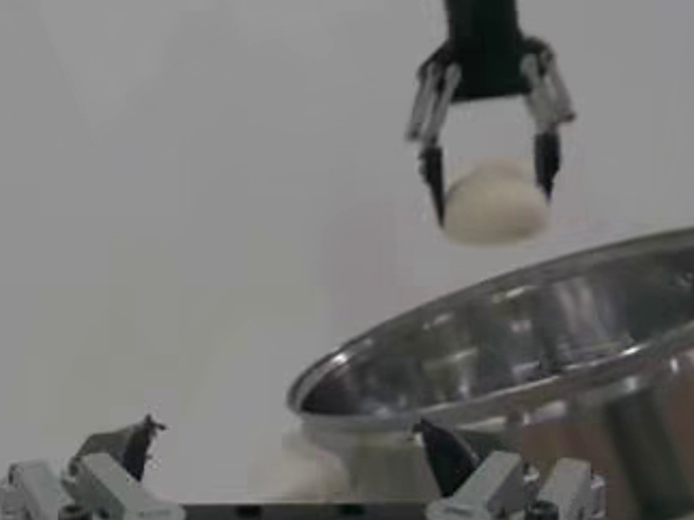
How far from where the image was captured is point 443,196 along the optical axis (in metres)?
0.543

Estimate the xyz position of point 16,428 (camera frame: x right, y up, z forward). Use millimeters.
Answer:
(-320, -163, 644)

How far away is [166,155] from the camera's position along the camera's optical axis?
2.286ft

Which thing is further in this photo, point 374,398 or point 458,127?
point 458,127

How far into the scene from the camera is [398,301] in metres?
0.770

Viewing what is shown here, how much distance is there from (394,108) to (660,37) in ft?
1.123

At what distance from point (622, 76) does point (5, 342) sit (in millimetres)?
735

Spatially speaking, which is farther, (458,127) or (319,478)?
(458,127)

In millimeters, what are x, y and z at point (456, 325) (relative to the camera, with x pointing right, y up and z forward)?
(82, -51, 564)

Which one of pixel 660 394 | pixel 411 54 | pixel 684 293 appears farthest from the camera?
pixel 411 54

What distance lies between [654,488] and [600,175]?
1.943 feet

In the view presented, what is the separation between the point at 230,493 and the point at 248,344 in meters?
0.153

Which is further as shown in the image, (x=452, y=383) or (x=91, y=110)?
(x=91, y=110)

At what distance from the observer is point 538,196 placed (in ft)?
1.711

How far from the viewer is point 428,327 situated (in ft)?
1.835

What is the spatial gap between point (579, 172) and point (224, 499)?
1.739 feet

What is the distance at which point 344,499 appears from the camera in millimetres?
367

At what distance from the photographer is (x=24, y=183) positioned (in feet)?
2.136

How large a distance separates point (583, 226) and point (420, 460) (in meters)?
0.573

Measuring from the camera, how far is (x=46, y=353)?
0.654m

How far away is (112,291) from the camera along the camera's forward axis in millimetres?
676

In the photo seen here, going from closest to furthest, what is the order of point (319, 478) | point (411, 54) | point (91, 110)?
point (319, 478)
point (91, 110)
point (411, 54)

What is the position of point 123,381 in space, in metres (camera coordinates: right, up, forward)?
(-0.222, -0.120, 0.677)
